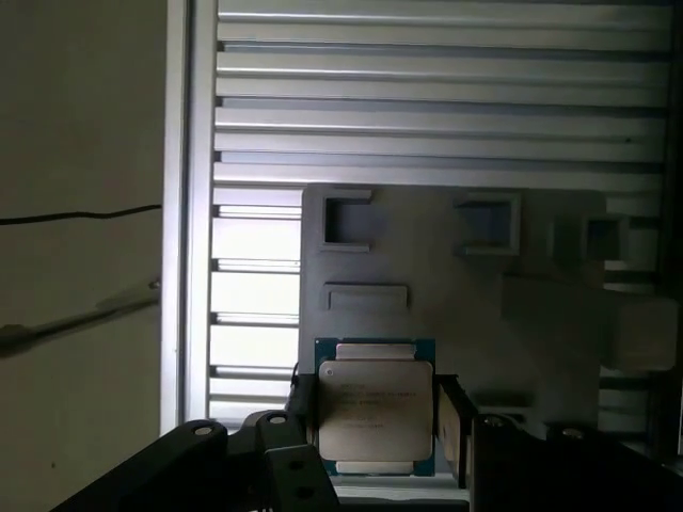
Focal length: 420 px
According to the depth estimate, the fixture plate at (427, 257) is 30cm from the camera.
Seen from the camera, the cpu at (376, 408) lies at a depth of 16cm.
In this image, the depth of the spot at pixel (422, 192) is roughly 30cm.
